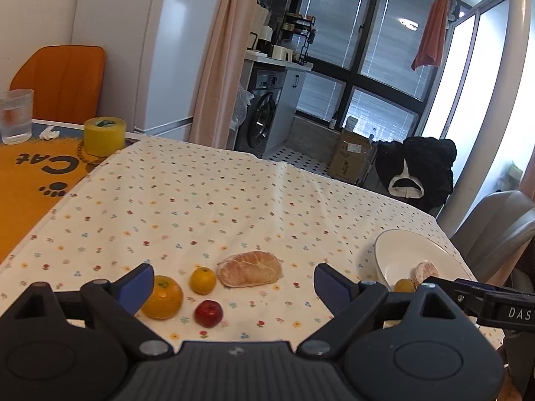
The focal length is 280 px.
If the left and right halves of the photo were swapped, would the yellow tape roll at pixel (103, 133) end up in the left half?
no

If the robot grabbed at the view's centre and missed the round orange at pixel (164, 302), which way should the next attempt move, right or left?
left

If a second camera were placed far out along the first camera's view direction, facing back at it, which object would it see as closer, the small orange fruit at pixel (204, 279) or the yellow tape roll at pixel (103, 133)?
the yellow tape roll

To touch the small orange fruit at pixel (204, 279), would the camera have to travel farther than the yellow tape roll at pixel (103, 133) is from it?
no

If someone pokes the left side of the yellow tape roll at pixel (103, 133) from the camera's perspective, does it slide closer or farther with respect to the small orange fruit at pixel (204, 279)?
closer

